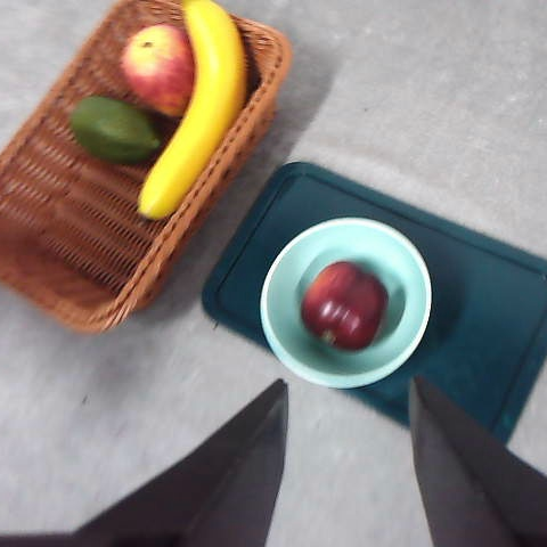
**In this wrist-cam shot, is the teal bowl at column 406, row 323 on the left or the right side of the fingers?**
Right.

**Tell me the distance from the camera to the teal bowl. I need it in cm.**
37.2 cm.

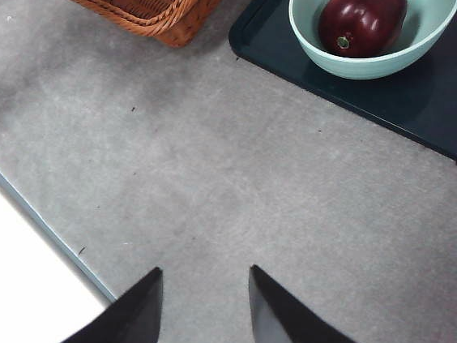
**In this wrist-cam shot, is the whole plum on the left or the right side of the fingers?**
Right.

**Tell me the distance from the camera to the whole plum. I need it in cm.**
27.9 cm.

